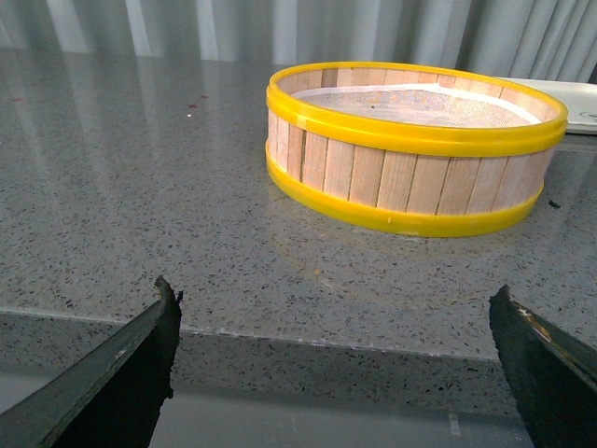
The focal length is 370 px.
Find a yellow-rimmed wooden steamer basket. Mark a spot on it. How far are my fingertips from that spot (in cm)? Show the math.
Where the fingertips would meet: pixel (330, 308), depth: about 10.2 cm
Yellow-rimmed wooden steamer basket: pixel (384, 175), depth: about 21.5 cm
Ahead = object depth - fingertip depth = 21.5 - 10.2 = 11.3 cm
Right of the fingertips: about 4.1 cm
Down from the fingertips: about -5.3 cm
Straight-line distance = sqrt(ahead^2 + right^2 + down^2) = sqrt(11.3^2 + 4.1^2 + (-5.3)^2) = 13.1 cm
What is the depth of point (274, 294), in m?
0.18
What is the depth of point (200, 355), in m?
0.17
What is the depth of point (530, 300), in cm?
18.7
